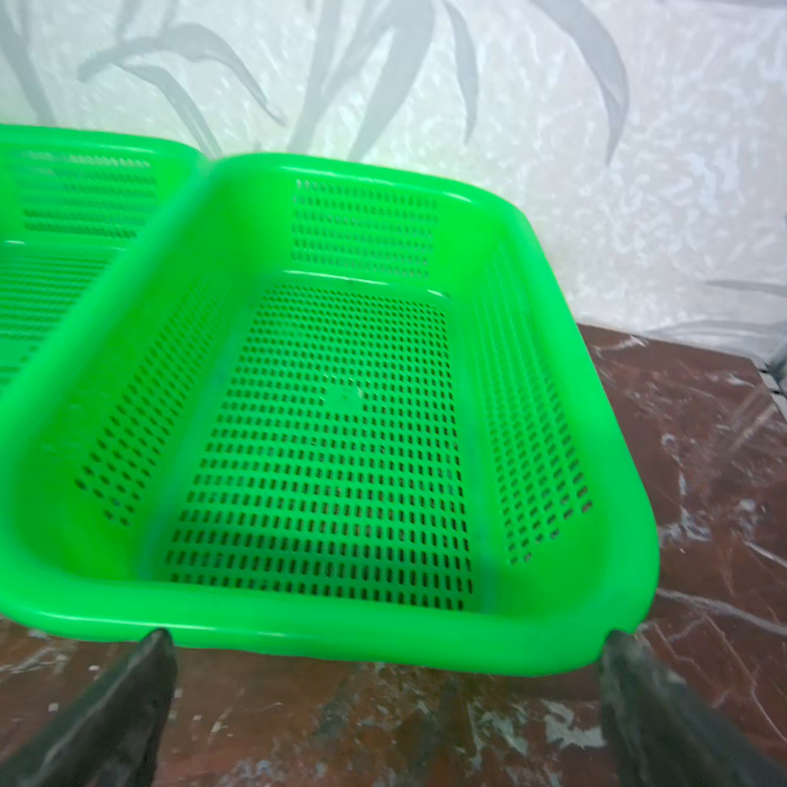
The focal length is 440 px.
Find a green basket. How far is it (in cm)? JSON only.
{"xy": [303, 452], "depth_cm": 29.4}
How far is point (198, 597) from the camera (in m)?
0.138
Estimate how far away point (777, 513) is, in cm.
30.6
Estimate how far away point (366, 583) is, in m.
0.240
